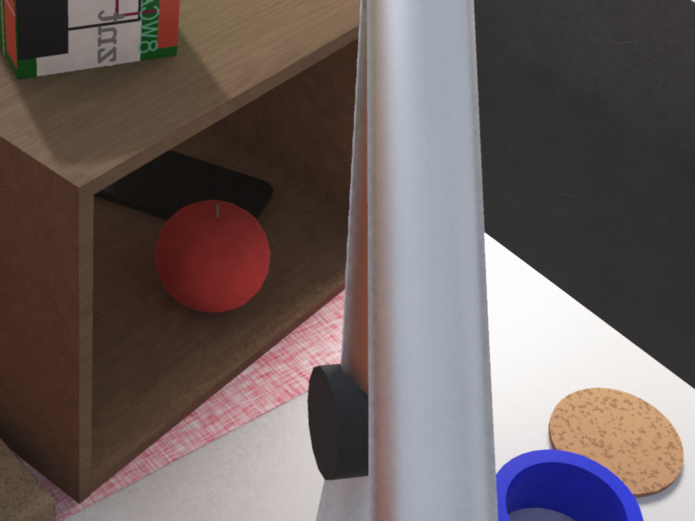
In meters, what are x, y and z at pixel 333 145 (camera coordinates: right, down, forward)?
(-0.011, -0.090, 0.967)

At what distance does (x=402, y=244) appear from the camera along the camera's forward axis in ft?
1.403

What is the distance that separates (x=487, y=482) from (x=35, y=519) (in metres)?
0.396

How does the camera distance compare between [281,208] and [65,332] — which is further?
[281,208]

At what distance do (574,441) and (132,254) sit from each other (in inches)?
13.75

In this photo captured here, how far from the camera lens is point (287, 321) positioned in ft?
2.918

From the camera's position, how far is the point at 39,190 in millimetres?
616

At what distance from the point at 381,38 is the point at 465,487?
0.577 feet

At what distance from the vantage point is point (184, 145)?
102.6cm

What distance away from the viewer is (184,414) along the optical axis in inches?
32.24

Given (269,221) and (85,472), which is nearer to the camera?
(85,472)

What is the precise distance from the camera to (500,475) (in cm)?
76.3

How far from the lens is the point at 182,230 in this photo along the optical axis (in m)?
0.843

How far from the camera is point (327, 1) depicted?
758 millimetres

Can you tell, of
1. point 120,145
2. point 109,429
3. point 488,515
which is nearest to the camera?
point 488,515

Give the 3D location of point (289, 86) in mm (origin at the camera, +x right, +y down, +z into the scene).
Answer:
(-45, -136, 965)

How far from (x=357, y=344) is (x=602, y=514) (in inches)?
11.48
